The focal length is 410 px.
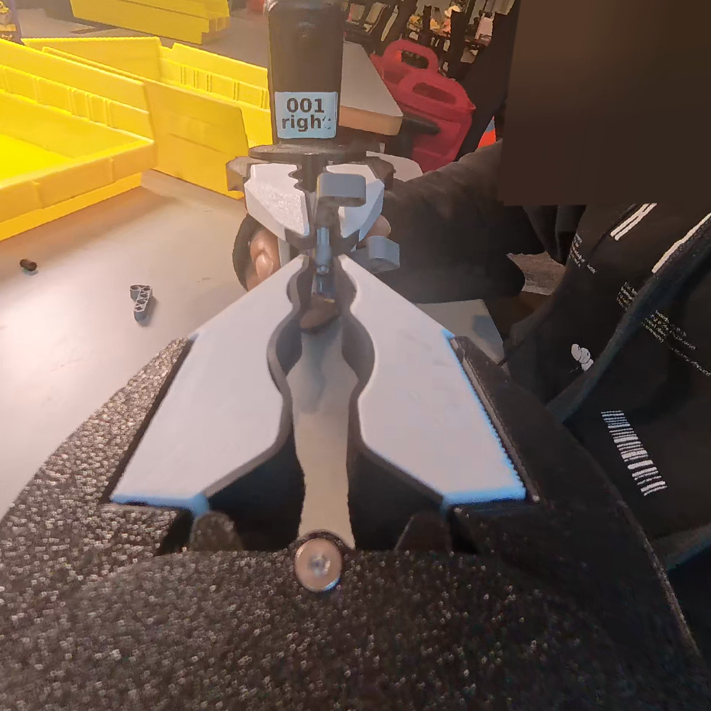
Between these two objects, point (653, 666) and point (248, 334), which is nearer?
point (653, 666)

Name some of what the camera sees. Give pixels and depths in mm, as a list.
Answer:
- grey toy-brick beam [336,190]: 131 mm

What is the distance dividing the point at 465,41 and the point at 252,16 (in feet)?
9.569

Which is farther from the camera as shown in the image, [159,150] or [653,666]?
[159,150]

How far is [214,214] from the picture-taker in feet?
1.334

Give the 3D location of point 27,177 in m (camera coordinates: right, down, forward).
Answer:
(-0.252, -0.137, 0.285)

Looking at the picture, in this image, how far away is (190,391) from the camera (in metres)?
0.082

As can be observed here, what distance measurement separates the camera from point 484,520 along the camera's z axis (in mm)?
66

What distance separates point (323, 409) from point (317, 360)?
0.139 feet

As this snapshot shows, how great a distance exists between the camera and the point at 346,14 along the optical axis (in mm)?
206

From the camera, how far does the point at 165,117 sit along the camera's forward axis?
0.394 metres

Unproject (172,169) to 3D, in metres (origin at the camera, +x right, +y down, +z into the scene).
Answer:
(-0.212, -0.216, 0.440)

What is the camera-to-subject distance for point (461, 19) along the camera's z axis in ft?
13.280

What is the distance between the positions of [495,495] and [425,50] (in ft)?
4.934

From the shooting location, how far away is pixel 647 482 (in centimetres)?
19.2

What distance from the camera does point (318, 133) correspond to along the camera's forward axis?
0.843ft

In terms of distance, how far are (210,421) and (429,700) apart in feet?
0.165

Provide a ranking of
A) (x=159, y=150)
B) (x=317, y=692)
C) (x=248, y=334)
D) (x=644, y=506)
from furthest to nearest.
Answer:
(x=159, y=150)
(x=644, y=506)
(x=248, y=334)
(x=317, y=692)
